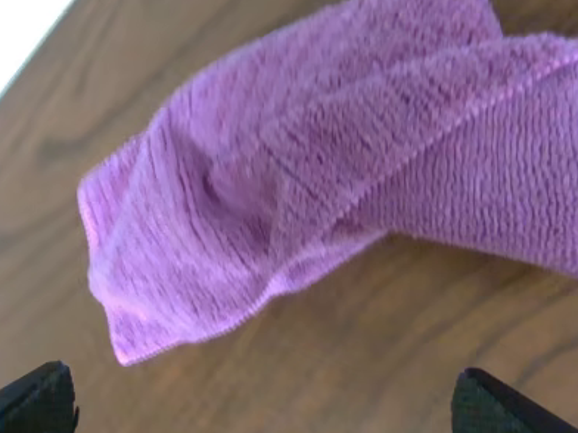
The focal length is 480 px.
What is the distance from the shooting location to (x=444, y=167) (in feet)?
0.44

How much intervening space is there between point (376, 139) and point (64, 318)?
19.6 cm

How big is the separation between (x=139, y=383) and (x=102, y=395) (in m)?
0.02

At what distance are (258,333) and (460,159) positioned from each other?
0.11 m

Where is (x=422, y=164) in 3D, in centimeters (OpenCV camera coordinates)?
(3.7, -1.5, 13.8)

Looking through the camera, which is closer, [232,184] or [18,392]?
[18,392]

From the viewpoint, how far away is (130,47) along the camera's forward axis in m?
0.26

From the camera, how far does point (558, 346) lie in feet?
0.50

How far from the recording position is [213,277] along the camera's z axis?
17.1cm

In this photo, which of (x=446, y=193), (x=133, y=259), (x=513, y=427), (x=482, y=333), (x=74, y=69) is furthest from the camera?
(x=74, y=69)

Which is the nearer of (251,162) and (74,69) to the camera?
(251,162)

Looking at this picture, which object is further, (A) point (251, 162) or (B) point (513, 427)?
(A) point (251, 162)

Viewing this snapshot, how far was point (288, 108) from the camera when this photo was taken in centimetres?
15.6

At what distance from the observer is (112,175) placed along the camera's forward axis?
226 mm

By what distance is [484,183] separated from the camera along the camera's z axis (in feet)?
0.44

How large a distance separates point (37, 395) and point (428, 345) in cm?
12.9

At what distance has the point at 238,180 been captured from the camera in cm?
16.0

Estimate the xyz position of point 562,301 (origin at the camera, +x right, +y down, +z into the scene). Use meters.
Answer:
(0.085, 0.026, 0.153)

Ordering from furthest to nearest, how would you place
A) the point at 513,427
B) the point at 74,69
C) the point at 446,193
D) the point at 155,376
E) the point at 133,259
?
the point at 74,69
the point at 155,376
the point at 133,259
the point at 446,193
the point at 513,427

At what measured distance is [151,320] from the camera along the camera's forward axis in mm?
201

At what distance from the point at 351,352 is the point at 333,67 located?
0.333ft

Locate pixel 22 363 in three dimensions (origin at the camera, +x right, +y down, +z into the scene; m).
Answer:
(-0.148, 0.082, 0.254)

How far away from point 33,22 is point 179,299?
0.745 ft
